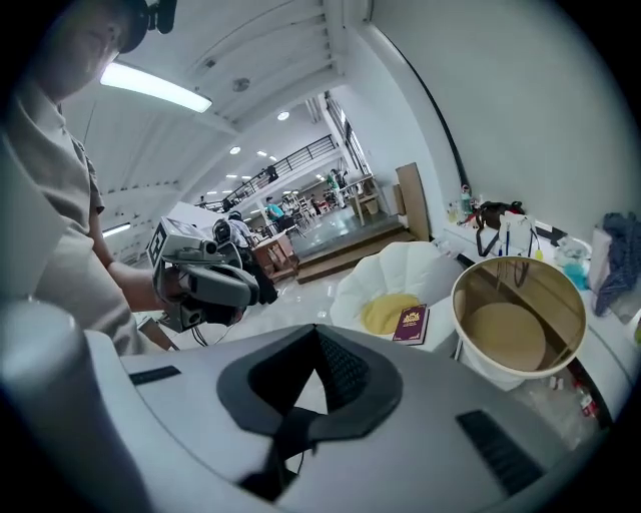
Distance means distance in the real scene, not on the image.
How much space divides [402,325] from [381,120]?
2.330m

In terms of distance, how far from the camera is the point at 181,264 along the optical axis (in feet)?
0.567

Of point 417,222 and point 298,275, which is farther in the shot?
point 298,275

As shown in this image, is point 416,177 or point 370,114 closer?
point 416,177

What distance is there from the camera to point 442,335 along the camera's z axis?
0.531m

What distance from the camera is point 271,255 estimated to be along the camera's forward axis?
2492 mm

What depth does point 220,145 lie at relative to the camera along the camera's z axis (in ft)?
6.981

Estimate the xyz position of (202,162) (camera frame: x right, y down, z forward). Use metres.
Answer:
(-2.284, -1.720, 2.266)

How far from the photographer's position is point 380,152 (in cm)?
217.6

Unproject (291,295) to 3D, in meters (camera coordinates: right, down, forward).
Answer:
(-0.392, 0.629, 2.069)

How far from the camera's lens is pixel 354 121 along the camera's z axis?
256.5cm

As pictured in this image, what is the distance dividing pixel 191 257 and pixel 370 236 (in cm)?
223.9

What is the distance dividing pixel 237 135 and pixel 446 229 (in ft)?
10.933

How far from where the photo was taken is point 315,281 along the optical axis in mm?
2134

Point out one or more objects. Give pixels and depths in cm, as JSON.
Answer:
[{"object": "book", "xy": [412, 324], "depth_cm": 65.3}]

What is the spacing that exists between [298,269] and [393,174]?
218.7 cm

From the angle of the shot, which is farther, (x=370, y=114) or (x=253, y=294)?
(x=370, y=114)

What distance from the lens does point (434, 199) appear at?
1.286 m
